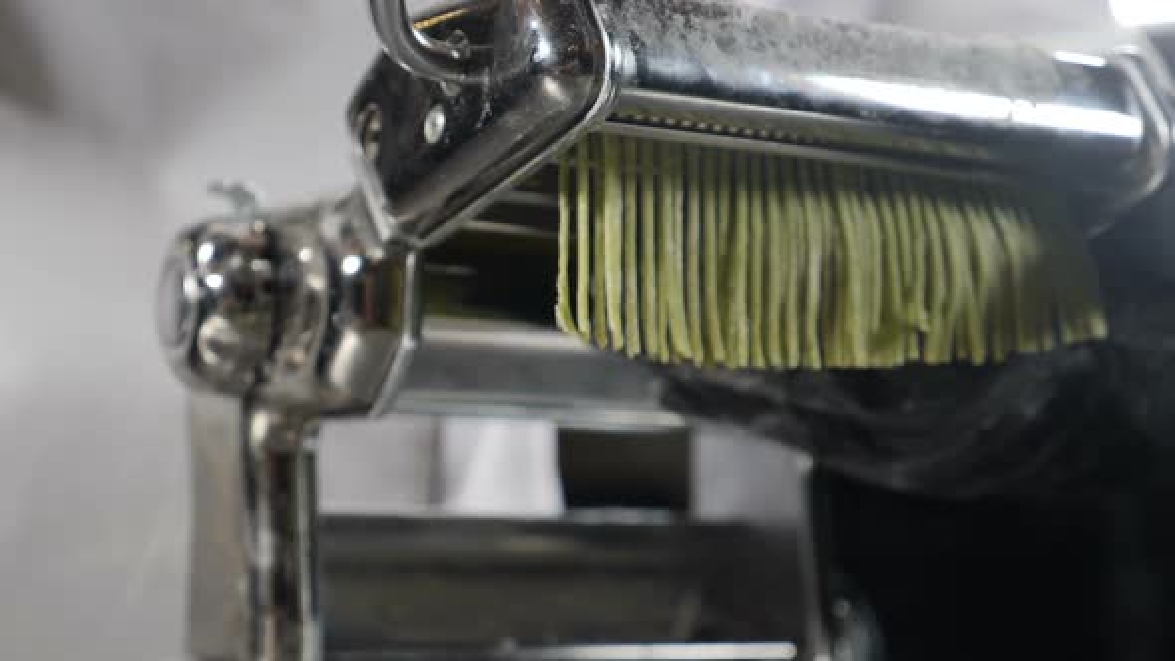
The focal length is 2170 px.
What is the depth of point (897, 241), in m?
0.521
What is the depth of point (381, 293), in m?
0.537
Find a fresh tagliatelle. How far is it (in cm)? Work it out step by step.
Location: (807, 263)
Edge pixels: (560, 239), (1098, 287)
Span in pixels = sqrt((1098 - 560)^2 + (287 - 239)^2) = 540 px
Actual span: about 12.7 cm
Depth = focal length * actual span / span in pixels = 2170 * 12.7 / 540 = 51.0 cm
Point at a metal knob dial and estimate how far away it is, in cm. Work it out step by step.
Location: (220, 305)
Edge pixels: (214, 389), (224, 221)
Span in pixels = sqrt((224 - 214)^2 + (389 - 221)^2) = 168 px
Actual span: about 4.3 cm
Depth = focal length * actual span / span in pixels = 2170 * 4.3 / 168 = 55.5 cm
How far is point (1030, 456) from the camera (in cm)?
59.5
